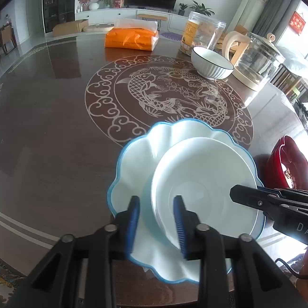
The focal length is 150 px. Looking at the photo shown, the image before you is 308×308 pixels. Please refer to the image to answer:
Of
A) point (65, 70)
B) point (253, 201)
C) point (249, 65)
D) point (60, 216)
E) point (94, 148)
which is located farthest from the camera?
point (249, 65)

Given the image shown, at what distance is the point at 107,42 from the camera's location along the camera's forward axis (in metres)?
0.313

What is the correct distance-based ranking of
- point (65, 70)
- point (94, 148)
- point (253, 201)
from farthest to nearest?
point (65, 70), point (94, 148), point (253, 201)

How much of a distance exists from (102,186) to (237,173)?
0.505ft

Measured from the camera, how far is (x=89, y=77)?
0.253 metres

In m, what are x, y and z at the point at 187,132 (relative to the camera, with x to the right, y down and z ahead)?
(0.039, -0.026, 0.169)

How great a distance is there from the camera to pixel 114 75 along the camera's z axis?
10.42 inches

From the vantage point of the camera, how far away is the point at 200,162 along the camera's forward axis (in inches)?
5.76

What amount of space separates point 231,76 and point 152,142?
1.350 ft

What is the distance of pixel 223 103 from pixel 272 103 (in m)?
0.297

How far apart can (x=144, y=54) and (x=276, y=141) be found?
0.419 metres

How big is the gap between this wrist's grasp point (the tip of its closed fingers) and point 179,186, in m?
0.034

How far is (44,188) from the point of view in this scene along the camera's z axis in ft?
0.481

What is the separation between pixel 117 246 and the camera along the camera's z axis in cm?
6.4

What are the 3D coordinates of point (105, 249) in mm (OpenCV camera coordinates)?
(-24, 46, 58)

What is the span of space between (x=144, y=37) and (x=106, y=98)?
24.6 centimetres

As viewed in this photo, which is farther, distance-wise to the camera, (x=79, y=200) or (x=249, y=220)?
(x=79, y=200)

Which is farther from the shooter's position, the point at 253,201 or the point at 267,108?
the point at 267,108

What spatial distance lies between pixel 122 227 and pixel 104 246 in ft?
0.068

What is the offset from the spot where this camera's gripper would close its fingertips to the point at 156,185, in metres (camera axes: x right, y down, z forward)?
(0.001, -0.017, -0.011)

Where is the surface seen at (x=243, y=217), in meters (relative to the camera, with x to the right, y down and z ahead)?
(0.093, 0.064, 0.120)

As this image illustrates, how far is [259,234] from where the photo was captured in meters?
0.112

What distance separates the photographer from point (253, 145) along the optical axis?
0.245 m

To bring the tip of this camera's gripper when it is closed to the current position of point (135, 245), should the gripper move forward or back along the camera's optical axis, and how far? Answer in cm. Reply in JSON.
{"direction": "back", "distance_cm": 2.7}

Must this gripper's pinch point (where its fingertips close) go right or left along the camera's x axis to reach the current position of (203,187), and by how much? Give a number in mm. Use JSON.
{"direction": "right", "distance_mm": 53}

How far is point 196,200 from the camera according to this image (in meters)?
0.149

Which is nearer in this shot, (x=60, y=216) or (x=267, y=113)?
(x=60, y=216)
